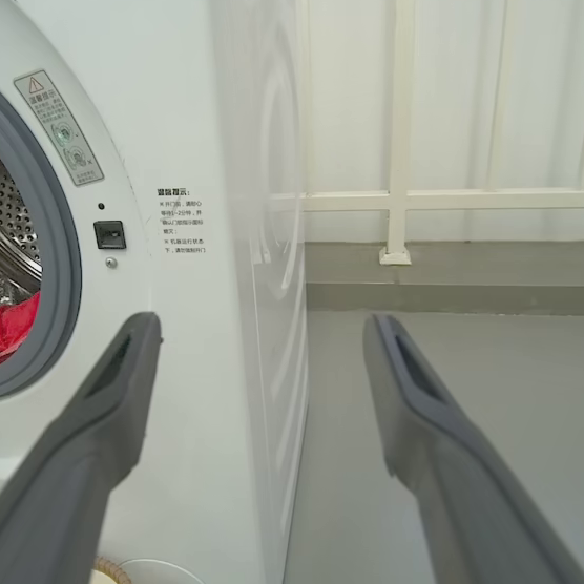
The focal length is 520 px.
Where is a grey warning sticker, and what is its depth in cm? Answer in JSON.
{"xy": [37, 88], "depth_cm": 34.2}
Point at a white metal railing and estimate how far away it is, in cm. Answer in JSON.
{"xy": [396, 201], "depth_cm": 111.2}
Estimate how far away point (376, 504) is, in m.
0.664
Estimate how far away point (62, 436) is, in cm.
7.1
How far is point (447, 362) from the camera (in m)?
0.924
